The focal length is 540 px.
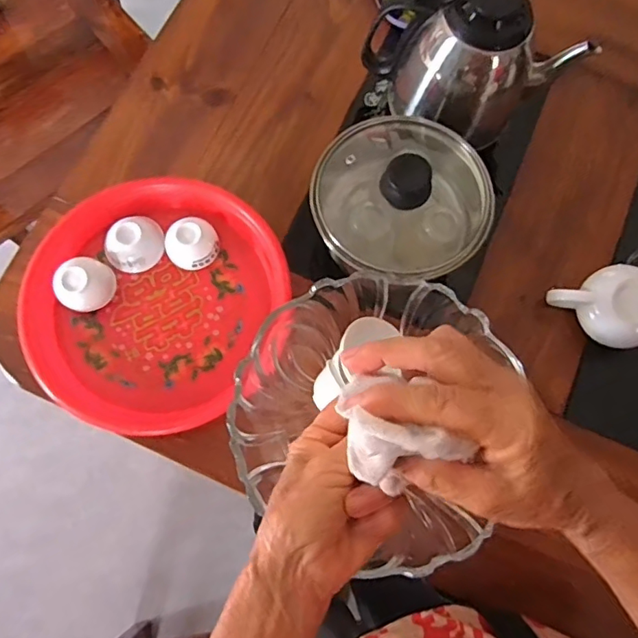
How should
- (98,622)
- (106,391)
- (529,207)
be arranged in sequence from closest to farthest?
(106,391)
(529,207)
(98,622)

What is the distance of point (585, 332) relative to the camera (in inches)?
21.06

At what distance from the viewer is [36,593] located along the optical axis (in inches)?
44.62

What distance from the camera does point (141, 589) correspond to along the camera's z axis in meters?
1.143

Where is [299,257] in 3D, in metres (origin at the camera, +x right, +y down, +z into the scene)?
(-0.025, -0.076, 0.665)

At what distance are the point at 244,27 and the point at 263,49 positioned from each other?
0.125 feet

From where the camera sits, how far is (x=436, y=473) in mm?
259

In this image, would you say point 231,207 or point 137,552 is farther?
point 137,552

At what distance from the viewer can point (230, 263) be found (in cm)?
56.1

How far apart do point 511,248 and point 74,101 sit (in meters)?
0.868

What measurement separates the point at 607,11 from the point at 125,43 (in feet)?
2.779

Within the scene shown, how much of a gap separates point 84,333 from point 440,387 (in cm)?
40.4

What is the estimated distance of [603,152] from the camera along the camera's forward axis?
0.599 m

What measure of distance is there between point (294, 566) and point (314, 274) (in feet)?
1.412

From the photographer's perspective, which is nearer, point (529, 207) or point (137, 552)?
point (529, 207)

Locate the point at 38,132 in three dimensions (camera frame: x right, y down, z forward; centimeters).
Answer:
(-52.3, -34.7, 100.5)

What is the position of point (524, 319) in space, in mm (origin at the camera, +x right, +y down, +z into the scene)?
(210, 0, 557)

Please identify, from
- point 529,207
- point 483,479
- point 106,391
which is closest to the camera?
point 483,479

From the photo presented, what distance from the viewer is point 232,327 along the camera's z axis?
540mm

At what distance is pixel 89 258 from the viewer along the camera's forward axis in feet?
1.740

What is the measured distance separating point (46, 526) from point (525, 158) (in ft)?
3.890

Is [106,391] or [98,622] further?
[98,622]

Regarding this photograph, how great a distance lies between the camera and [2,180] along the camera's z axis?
3.178 ft
